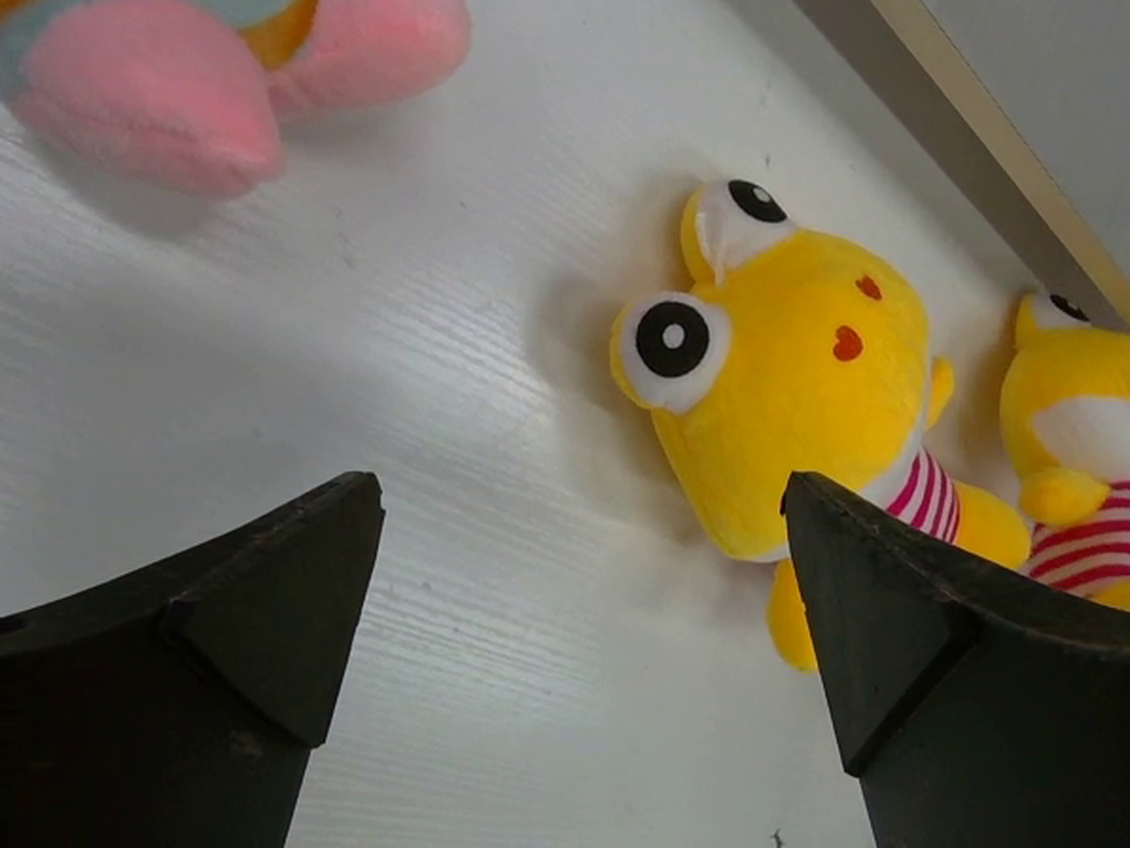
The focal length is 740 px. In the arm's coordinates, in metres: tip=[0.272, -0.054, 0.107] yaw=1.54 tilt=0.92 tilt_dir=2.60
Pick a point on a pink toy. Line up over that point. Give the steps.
Pink toy: at (211, 36)
Where the gripper would land: (417, 424)
Offset right in the image ~ -0.060 m
Offset up in the image ~ 0.083 m
Image right, in the arm's axes = (cos(yaw), sin(yaw)) = (cos(1.54), sin(1.54)) = (0.031, 1.000)
Image up, in the arm's axes = (-sin(yaw), cos(yaw)) = (-1.000, 0.031)
Move = offset right * image right + offset up * image up = -0.060 * (0.031, 1.000) + 0.083 * (-1.000, 0.031) = (-0.085, -0.057) m
New position = tip + move = (0.272, -0.054) + (-0.085, -0.057) = (0.187, -0.111) m
Distance to move = sqrt((-0.085)**2 + (-0.057)**2) = 0.102 m
Lined up before the move (within 0.02 m)? 0.102 >= 0.02, so no
